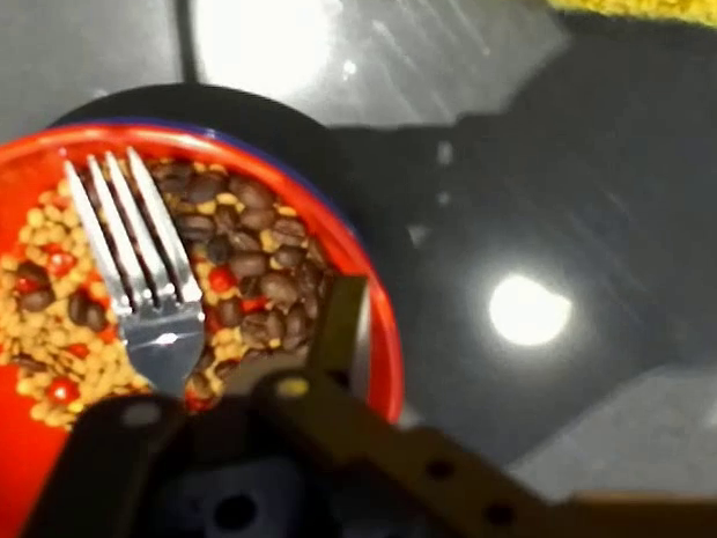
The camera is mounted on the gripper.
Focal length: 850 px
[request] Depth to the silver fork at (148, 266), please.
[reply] about 25.7 centimeters
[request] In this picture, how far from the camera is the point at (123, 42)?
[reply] about 25.6 centimeters
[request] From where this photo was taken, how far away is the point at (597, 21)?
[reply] about 25.0 centimeters
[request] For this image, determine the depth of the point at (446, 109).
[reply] about 26.0 centimeters
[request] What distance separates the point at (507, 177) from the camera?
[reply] about 26.6 centimeters
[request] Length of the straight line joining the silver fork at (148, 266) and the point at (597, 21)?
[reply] about 15.3 centimeters
